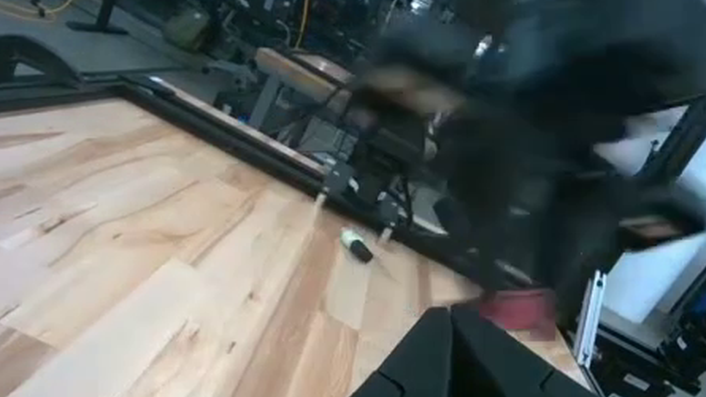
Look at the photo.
farthest of the surface at (191, 369) and the surface at (205, 224) - The surface at (205, 224)
the surface at (411, 83) z-depth - 0.22 meters
farther from viewpoint the surface at (295, 359) vs the surface at (153, 172) - The surface at (153, 172)
camera proximity the surface at (195, 64) vs the surface at (521, 291) - The surface at (521, 291)
measured distance the surface at (205, 224) to the surface at (153, 172) - 0.10 meters
the surface at (195, 64) to the surface at (191, 369) dist - 4.53 meters
distance the surface at (521, 291) to the surface at (295, 359) - 0.24 meters
